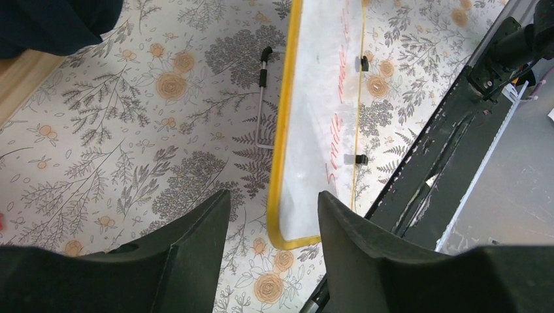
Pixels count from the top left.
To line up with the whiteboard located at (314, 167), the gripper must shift right.
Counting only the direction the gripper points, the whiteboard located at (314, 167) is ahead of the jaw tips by 52 millimeters.
